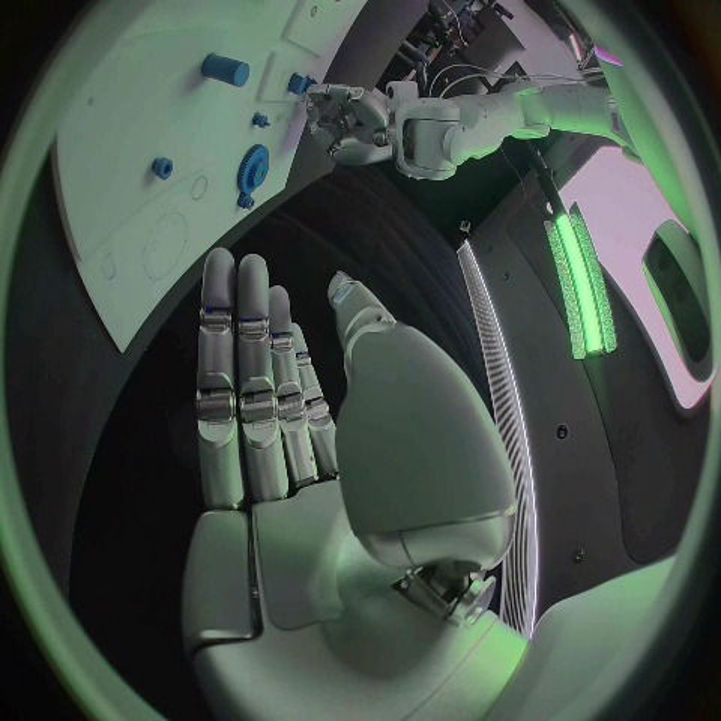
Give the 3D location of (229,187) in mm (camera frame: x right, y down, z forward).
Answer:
(-165, -182, 198)

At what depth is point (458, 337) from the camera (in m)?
1.528

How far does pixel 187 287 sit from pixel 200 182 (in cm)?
13.8

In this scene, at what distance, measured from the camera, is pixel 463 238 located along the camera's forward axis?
8.992 ft

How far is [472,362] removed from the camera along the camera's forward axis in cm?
157.2

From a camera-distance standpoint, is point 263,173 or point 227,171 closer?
point 227,171

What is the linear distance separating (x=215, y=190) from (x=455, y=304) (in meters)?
2.006

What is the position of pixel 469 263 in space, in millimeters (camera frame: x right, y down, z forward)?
(1671, -1117, 2531)

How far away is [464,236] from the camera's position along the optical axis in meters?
2.714

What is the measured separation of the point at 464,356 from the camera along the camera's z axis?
57.90 inches

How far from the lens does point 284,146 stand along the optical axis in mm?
262

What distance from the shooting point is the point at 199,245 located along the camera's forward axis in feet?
0.664

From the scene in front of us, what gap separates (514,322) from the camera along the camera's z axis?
1670 mm

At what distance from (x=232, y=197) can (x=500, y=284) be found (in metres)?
2.596

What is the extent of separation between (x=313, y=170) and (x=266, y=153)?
0.353 metres

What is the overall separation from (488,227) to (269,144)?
3.171 m

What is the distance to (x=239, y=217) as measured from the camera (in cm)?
26.4

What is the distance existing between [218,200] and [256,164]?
2.58 inches

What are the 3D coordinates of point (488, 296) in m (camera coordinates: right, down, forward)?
(1.626, -0.609, 2.079)
